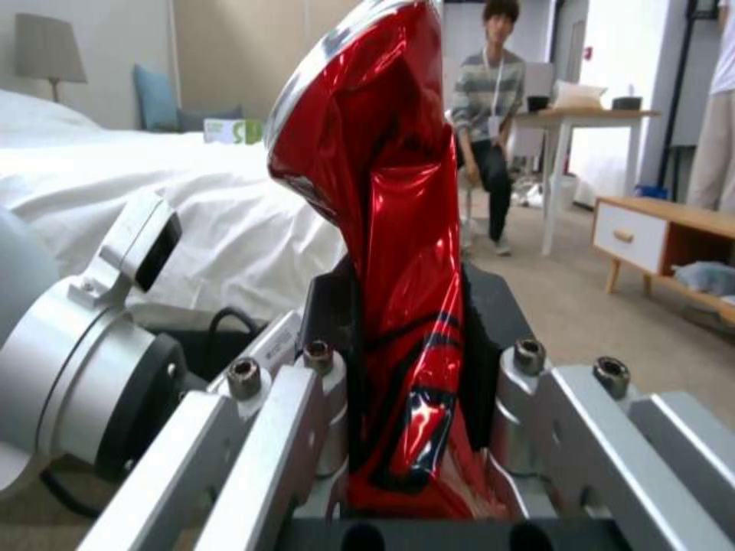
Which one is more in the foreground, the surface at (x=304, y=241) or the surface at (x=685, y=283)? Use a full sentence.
Of the surface at (x=304, y=241) and the surface at (x=685, y=283), the shallower in depth is the surface at (x=304, y=241).
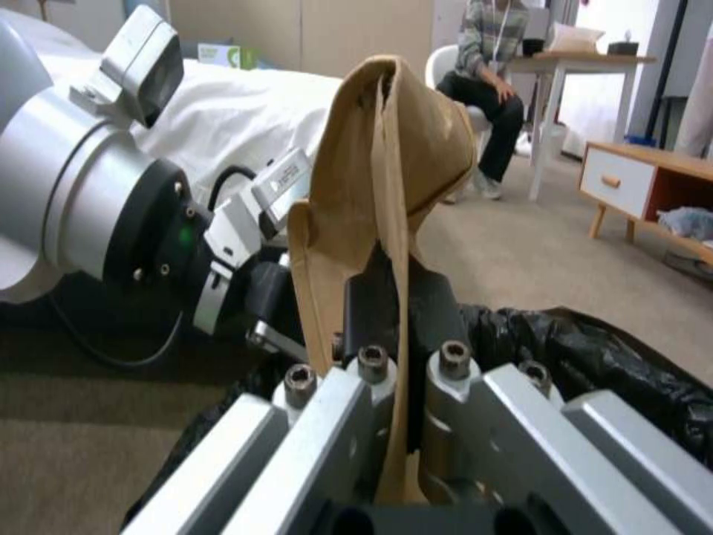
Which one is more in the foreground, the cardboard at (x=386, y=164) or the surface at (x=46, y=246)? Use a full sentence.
Of the cardboard at (x=386, y=164) and the surface at (x=46, y=246), the shallower in depth is the cardboard at (x=386, y=164).
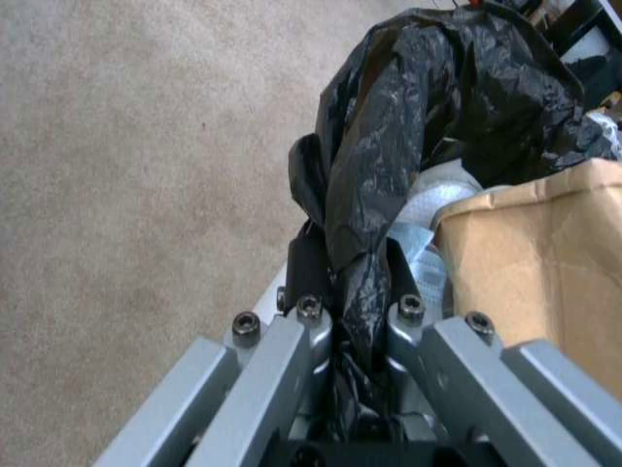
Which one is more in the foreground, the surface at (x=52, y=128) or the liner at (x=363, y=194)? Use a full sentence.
Of the surface at (x=52, y=128) and the liner at (x=363, y=194), the shallower in depth is the liner at (x=363, y=194).
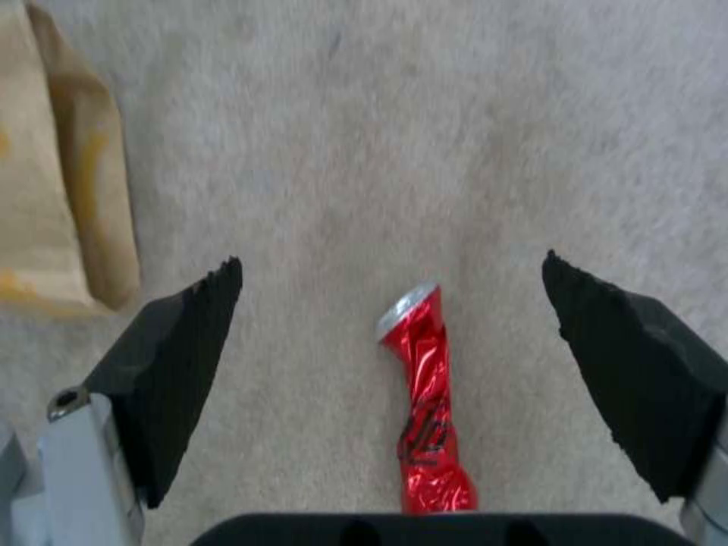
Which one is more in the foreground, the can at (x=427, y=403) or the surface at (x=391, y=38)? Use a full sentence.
Of the can at (x=427, y=403) and the surface at (x=391, y=38), the shallower in depth is the can at (x=427, y=403).
